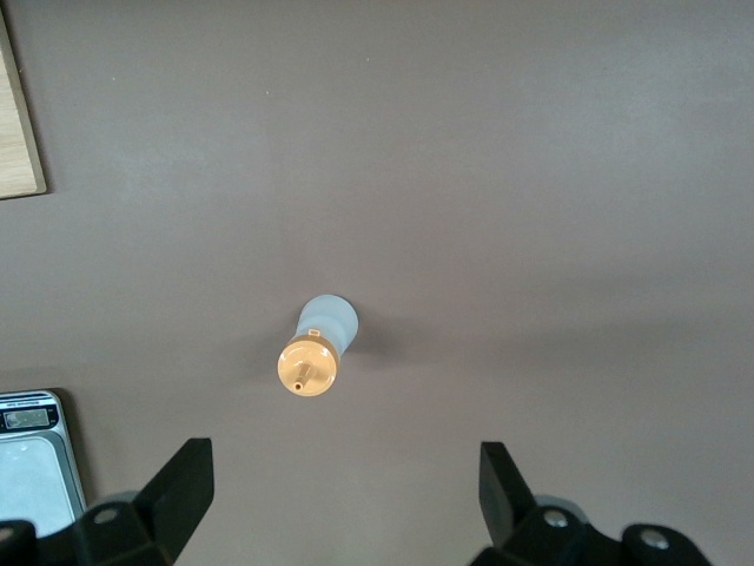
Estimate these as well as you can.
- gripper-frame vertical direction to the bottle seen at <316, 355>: down
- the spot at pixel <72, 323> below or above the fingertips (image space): above
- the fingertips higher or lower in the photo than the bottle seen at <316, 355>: lower
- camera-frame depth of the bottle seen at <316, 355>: 40.3 centimetres
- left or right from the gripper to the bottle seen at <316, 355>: left
